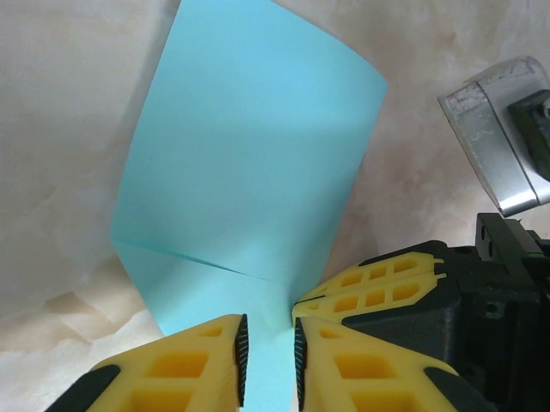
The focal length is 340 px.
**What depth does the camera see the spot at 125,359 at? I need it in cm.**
6.6 cm

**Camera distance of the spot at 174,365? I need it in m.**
0.072 m

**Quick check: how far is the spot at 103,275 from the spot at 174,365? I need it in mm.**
61 mm

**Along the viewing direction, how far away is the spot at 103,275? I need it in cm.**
11.9 cm

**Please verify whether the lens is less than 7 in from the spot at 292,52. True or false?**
true

